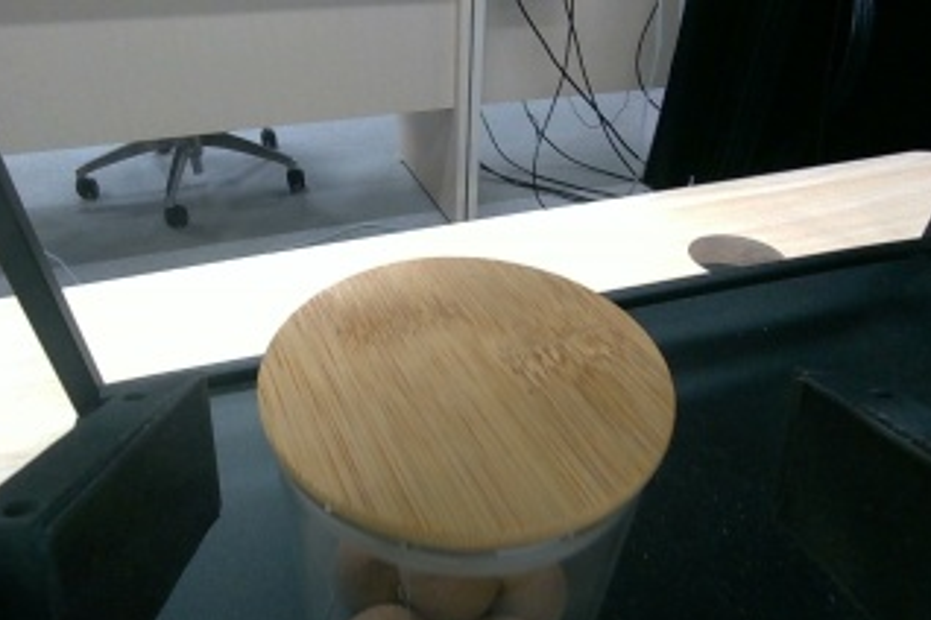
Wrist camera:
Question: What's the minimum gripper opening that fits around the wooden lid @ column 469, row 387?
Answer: 6.5 cm

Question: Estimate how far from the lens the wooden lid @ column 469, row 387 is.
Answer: 10.2 cm

